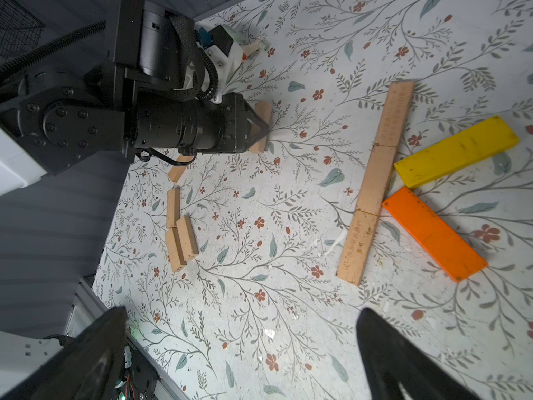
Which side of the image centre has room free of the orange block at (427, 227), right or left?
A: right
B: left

B

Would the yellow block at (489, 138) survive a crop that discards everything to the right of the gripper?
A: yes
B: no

B

